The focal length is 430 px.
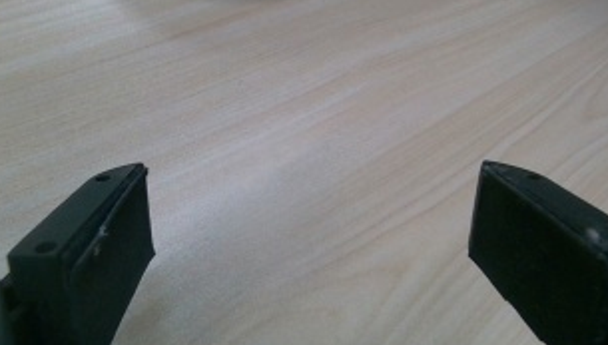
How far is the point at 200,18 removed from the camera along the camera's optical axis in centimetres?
17.7

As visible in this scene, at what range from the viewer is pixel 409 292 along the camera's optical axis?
0.154 m

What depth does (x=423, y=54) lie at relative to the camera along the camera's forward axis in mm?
209

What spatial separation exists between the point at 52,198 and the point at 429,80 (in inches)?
6.39

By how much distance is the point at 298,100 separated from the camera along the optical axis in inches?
6.85

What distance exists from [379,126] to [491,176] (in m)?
0.091

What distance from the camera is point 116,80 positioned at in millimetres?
153

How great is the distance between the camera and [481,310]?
0.160m

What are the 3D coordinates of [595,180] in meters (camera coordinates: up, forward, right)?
(-0.003, 0.207, 0.132)

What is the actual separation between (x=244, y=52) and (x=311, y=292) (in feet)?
0.323

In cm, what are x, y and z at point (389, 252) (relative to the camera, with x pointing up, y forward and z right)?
(-2.8, 15.8, 3.0)

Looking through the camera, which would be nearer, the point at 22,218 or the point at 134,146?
the point at 22,218

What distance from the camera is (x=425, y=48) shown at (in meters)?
0.212

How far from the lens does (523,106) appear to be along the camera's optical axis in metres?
0.214

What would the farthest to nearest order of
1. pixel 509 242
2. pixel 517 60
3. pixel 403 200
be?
pixel 517 60
pixel 403 200
pixel 509 242

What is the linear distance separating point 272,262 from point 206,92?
6.9 centimetres

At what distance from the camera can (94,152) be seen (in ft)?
0.456

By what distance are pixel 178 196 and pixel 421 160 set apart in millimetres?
98

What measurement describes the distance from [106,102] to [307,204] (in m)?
0.080

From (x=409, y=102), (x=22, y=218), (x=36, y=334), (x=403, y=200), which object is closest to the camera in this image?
(x=36, y=334)

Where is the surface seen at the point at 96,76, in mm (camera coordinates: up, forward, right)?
(35, 151, -76)

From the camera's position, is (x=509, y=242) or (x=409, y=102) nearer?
(x=509, y=242)

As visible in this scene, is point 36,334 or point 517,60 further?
point 517,60
